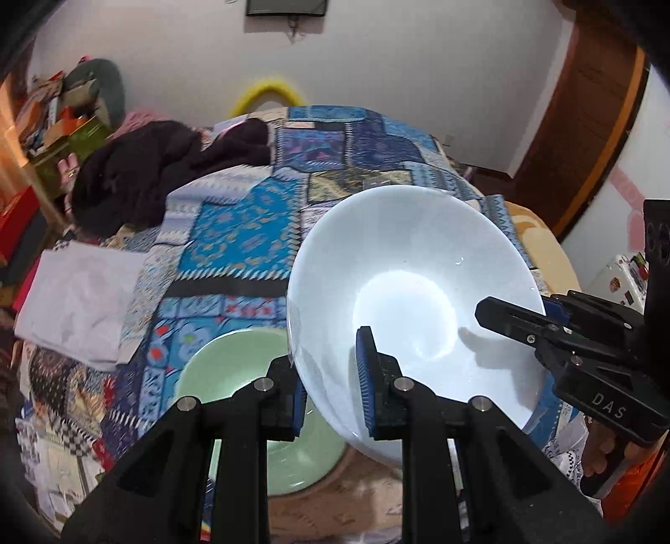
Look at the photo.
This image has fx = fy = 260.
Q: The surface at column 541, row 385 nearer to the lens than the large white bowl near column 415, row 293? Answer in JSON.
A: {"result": true}
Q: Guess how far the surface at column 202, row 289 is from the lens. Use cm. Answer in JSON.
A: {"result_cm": 29.4}
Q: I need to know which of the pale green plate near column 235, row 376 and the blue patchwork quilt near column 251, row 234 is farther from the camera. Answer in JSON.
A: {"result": "blue patchwork quilt"}
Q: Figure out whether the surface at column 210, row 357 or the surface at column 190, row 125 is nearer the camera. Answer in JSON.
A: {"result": "surface at column 210, row 357"}
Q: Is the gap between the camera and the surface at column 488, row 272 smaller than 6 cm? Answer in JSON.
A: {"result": false}
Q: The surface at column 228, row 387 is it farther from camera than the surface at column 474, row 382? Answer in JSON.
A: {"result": true}
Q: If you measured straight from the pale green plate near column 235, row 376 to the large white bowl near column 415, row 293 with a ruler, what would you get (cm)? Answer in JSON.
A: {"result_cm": 16.7}
